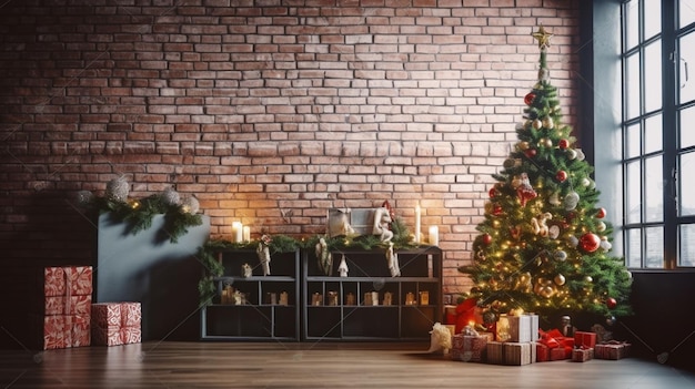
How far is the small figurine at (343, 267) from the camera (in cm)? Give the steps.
Edges: (343, 254), (343, 277)
True size ~ 19.5 cm
Size in the image = 277 - 254 = 23 px
Focal length ~ 740 px
Distance from the camera = focal length * true size / size in the image = 740 * 19.5 / 23 = 627.4 cm
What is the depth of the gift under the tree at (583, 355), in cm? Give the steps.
Edges: (571, 355), (593, 355)
True size ~ 15.0 cm
Size in the image = 593 - 571 = 22 px
Distance from the camera = focal length * true size / size in the image = 740 * 15.0 / 22 = 504.5 cm
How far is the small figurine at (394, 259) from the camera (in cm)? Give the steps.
Edges: (389, 241), (395, 277)
True size ~ 30.0 cm
Size in the image = sqrt((395 - 389)**2 + (277 - 241)**2) = 36 px
Distance from the camera = focal length * true size / size in the image = 740 * 30.0 / 36 = 616.7 cm
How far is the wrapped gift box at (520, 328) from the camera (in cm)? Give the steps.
Edges: (496, 328), (538, 328)
True size ~ 29.2 cm
Size in the image = 538 - 496 = 42 px
Distance from the camera = focal length * true size / size in the image = 740 * 29.2 / 42 = 514.5 cm
